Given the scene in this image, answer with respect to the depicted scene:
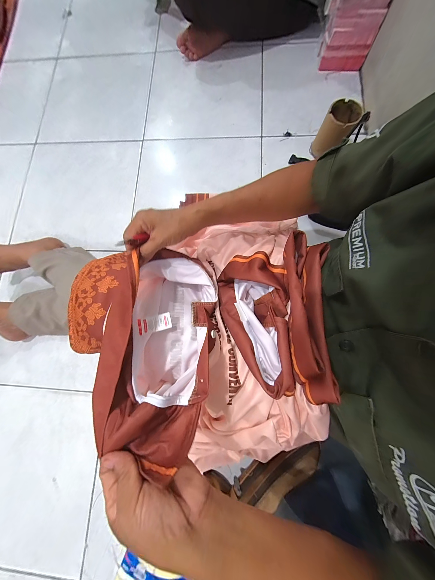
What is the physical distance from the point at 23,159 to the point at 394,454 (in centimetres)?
108.4

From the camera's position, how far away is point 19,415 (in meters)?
0.47

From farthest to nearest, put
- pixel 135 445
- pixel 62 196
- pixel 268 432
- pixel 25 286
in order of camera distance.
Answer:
pixel 62 196
pixel 25 286
pixel 268 432
pixel 135 445

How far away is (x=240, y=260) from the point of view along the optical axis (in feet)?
1.00

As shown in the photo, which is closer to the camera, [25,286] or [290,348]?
[290,348]

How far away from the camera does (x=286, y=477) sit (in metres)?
0.35

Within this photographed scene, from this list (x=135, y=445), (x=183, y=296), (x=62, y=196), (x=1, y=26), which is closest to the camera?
(x=135, y=445)

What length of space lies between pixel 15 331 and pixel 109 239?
1.111ft

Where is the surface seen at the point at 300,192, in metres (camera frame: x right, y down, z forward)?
(0.136, -0.159, 0.304)

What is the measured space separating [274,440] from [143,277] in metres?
0.33

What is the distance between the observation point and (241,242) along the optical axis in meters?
0.35

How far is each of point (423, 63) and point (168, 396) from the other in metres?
0.78

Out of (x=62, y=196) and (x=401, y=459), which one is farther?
(x=62, y=196)

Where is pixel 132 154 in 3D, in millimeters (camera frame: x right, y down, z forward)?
(-279, -448, 613)

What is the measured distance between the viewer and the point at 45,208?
0.60 meters

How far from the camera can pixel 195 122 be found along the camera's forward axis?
0.62 metres

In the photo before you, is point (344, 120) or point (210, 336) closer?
point (210, 336)

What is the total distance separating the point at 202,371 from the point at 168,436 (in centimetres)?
7.7

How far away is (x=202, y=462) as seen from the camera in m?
0.42

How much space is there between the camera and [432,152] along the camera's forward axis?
0.14 metres

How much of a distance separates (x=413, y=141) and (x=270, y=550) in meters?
0.39

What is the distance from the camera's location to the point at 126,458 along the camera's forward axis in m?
0.19

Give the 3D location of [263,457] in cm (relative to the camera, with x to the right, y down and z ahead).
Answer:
(8.2, 29.7, 33.0)
